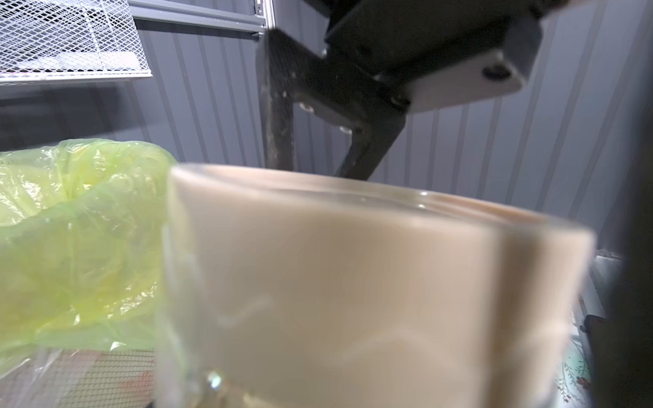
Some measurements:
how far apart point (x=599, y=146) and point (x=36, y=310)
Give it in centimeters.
75.0 cm
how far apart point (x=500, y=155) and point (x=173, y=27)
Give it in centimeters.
71.6 cm
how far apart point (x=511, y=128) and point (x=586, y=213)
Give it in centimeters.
21.9 cm
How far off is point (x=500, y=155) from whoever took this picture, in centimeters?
55.7 cm
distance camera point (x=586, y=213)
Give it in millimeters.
520 mm
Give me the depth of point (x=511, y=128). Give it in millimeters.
531 mm
